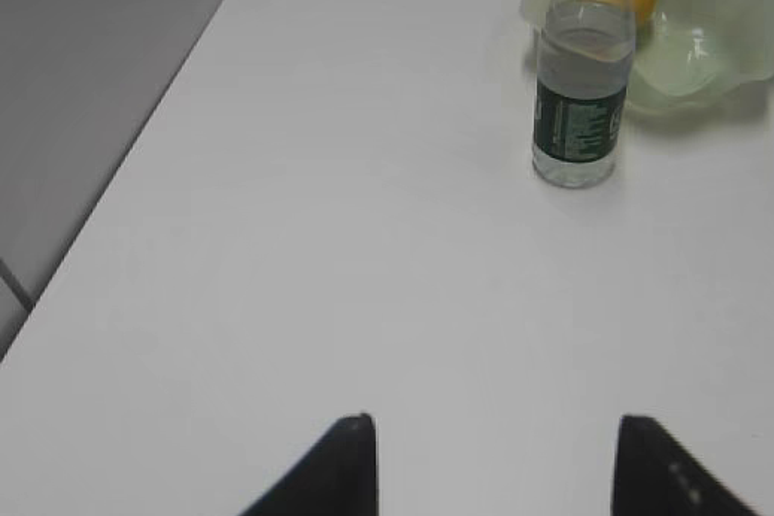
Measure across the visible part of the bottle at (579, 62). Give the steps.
Actual span ≈ 5.7 cm
Edges: (537, 61), (629, 65)
Apparent span = √((629 - 537)² + (65 - 61)²) = 92 px
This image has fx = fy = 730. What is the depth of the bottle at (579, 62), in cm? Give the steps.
Distance from the camera = focal length × actual span / apparent span = 730 × 5.7 / 92 = 45.2 cm
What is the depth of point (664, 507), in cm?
9.1
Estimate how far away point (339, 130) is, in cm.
55.3
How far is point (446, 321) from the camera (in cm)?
43.5
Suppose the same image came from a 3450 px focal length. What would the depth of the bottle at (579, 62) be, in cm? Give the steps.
Distance from the camera = focal length × actual span / apparent span = 3450 × 5.7 / 92 = 213.8 cm
